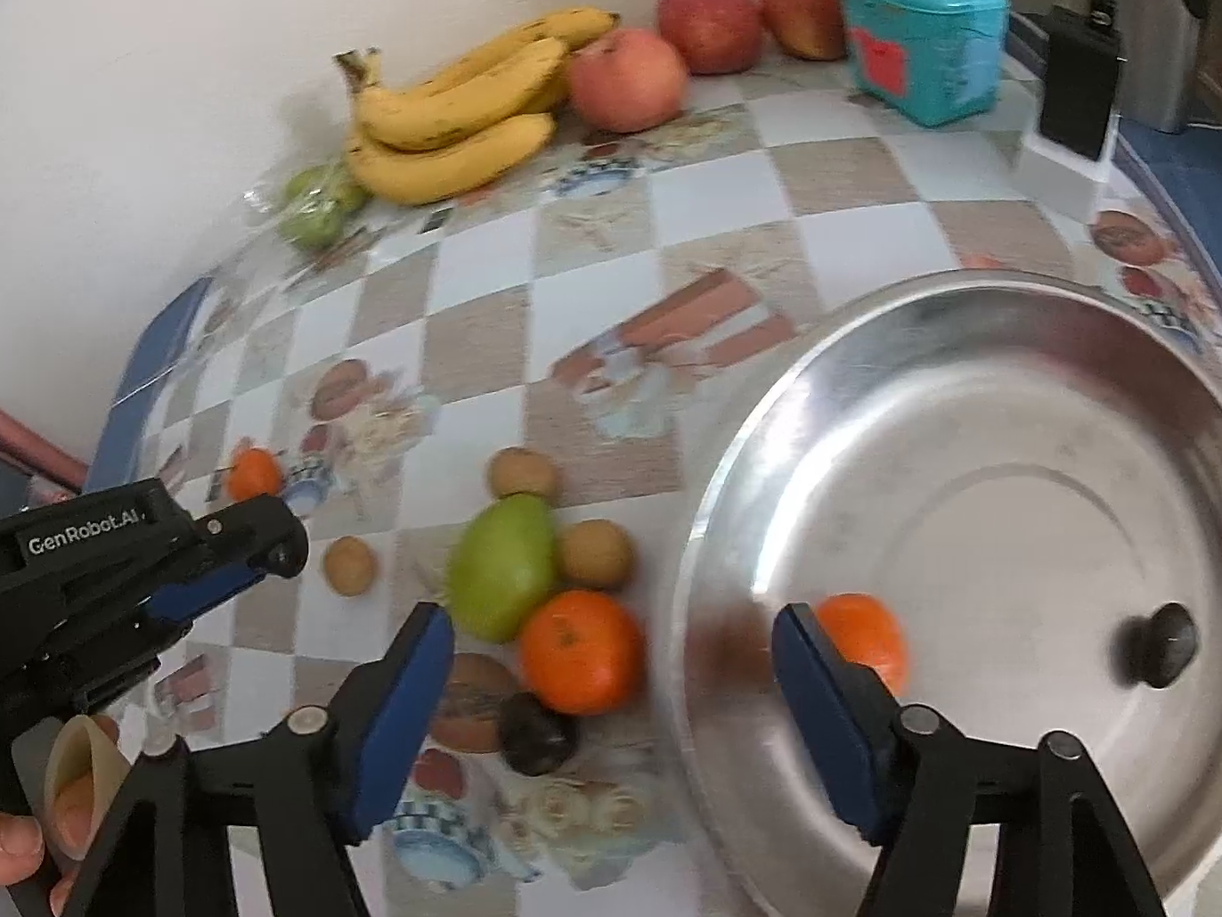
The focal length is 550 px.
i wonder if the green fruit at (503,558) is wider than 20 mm yes
